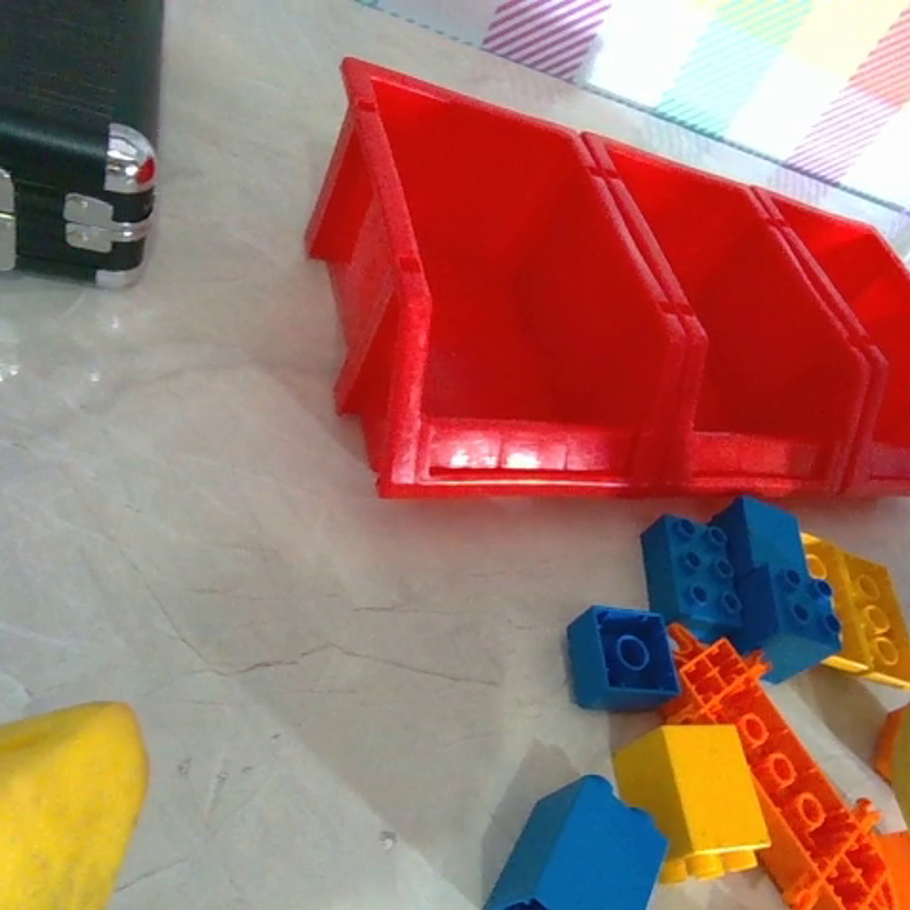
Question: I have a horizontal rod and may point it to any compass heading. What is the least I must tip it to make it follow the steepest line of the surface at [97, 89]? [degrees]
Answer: 1

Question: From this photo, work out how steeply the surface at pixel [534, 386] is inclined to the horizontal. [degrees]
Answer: 5

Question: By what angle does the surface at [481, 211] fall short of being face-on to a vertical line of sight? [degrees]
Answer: 80

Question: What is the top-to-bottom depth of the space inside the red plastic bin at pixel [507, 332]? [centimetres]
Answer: 7.7

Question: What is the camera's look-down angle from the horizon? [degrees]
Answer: 46

